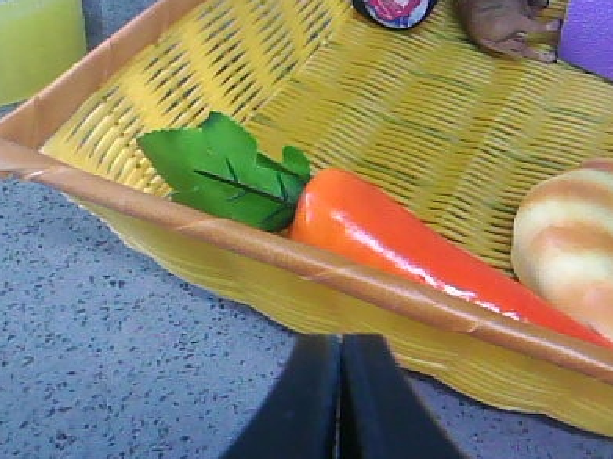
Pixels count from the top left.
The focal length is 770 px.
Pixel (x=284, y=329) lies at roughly 30 cm from the camera.
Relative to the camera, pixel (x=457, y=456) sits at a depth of 8 cm.
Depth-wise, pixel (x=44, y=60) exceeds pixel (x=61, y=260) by 8 cm.
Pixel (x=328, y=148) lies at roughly 37 cm from the camera.
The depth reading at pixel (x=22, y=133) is 26 cm.
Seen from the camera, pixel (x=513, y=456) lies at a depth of 27 cm.
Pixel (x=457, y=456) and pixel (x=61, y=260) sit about 27 cm from each other.
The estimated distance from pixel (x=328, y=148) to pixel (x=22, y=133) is 16 cm.
